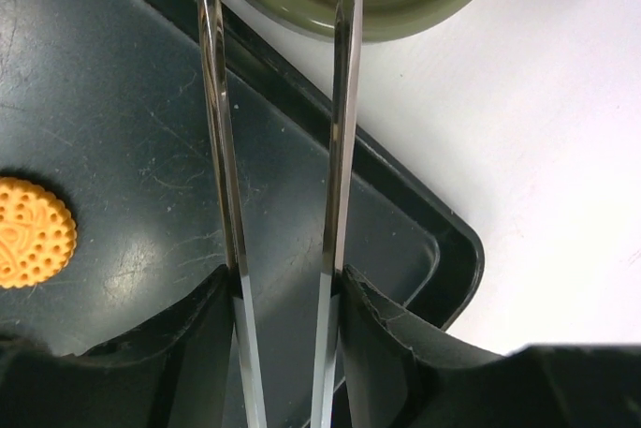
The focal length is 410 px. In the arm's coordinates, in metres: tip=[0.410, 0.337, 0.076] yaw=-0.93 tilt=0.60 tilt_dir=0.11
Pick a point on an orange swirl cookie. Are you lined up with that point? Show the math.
Orange swirl cookie: at (4, 224)
Spot straight below the gripper: (247, 218)
Error right in the picture ≈ -0.100 m
Error up in the picture ≈ 0.013 m
Picture right, in the arm's axes = (cos(yaw), sin(yaw)) = (cos(-0.93), sin(-0.93)) = (0.598, -0.802)
Picture up, in the arm's axes = (-sin(yaw), cos(yaw)) = (0.802, 0.598)
Move = error right × picture right + error up × picture up = -0.100 × (0.598, -0.802) + 0.013 × (0.802, 0.598) = (-0.049, 0.088) m
Goal = tip + move = (0.410, 0.337) + (-0.049, 0.088) = (0.361, 0.425) m
Length of the move = √((-0.049)² + 0.088²) = 0.101 m
Lined up (within 0.02 m)? 0.101 ≥ 0.02, so no
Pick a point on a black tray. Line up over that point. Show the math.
Black tray: at (50, 89)
Spot straight below the gripper: (247, 218)
Error right in the picture ≈ -0.076 m
Error up in the picture ≈ 0.063 m
Picture right, in the arm's axes = (cos(yaw), sin(yaw)) = (cos(-0.93), sin(-0.93)) = (0.598, -0.802)
Picture up, in the arm's axes = (-sin(yaw), cos(yaw)) = (0.802, 0.598)
Move = error right × picture right + error up × picture up = -0.076 × (0.598, -0.802) + 0.063 × (0.802, 0.598) = (0.005, 0.099) m
Goal = tip + move = (0.410, 0.337) + (0.005, 0.099) = (0.415, 0.436) m
Length of the move = √(0.005² + 0.099²) = 0.099 m
Lined up to begin with (within 0.02 m)? 0.099 ≥ 0.02, so no
